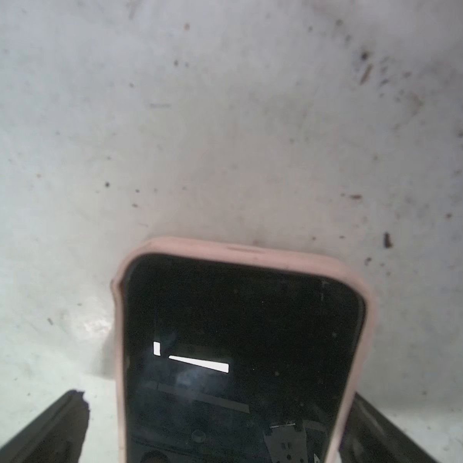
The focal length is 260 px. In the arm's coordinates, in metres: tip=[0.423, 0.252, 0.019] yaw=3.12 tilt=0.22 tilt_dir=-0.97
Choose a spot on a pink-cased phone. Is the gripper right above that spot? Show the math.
Pink-cased phone: pixel (298, 262)
Going straight down, the gripper lands at: (212, 390)
Error right in the image ≈ 0.026 m
Error up in the image ≈ 0.050 m
Image right, in the arm's axes = (cos(yaw), sin(yaw)) = (cos(3.12), sin(3.12)) = (-1.000, 0.022)
Image up, in the arm's axes = (-sin(yaw), cos(yaw)) = (-0.022, -1.000)
Move = error right · image right + error up · image up = 0.026 · (-1.000, 0.022) + 0.050 · (-0.022, -1.000) = (-0.027, -0.049) m
Target = tip + move = (0.423, 0.252) + (-0.027, -0.049) = (0.396, 0.203) m
Distance to move = √((-0.027)² + (-0.049)²) = 0.056 m
Lined up (within 0.02 m)? 0.056 ≥ 0.02, so no
